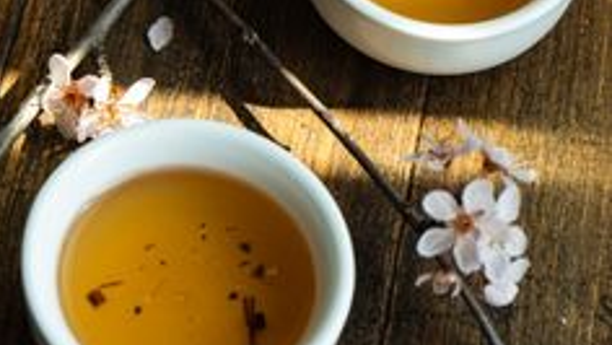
I'd like the distance from the camera to the white ceramic tea cup @ (206, 156). In millimetres, please. Leave out the unit. 740
Please report the distance between the lens and the spot at (294, 94). In millimetres, please. Leave out the unit. 782
How far into the scene is the amber tea in cup @ (188, 281), counting from the camera (millimetres)? Leave out the unit. 729
Between the amber tea in cup @ (188, 281) and the white ceramic tea cup @ (206, 156), what's the distance (millimetres)? Leave out the unit. 32
